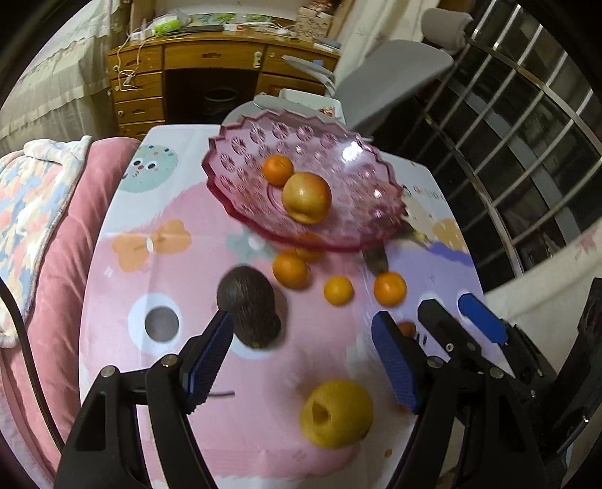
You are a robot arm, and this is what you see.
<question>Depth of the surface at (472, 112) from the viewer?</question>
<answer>The camera is 46.6 cm from the surface at (472, 112).</answer>
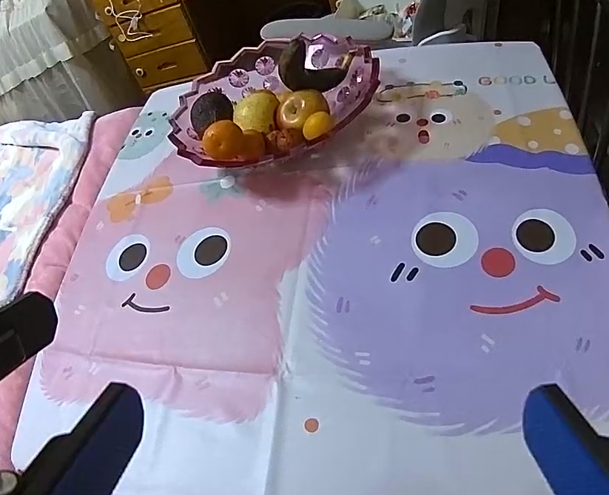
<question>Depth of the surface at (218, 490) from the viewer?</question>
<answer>The camera is 35.0 cm from the surface at (218, 490).</answer>
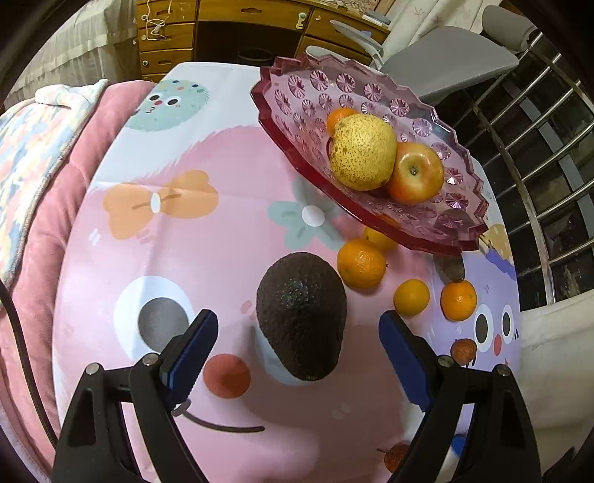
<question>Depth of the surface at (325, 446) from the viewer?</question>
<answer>The camera is 13.6 cm from the surface at (325, 446).</answer>
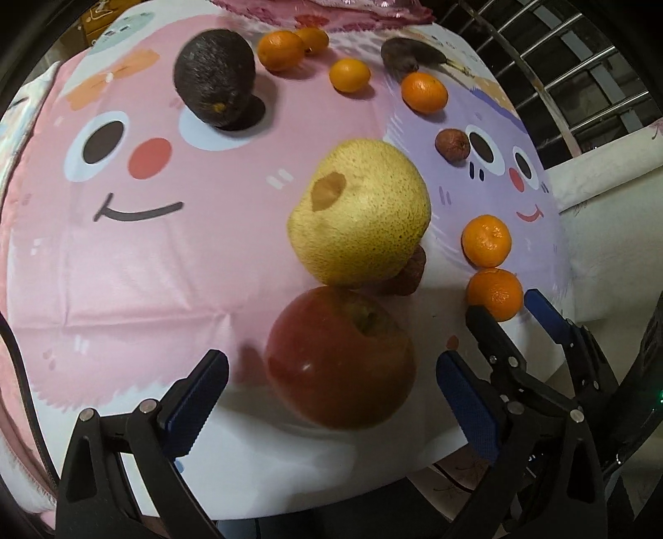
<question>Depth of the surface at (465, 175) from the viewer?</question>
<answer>The camera is 20.1 cm from the surface at (465, 175).</answer>
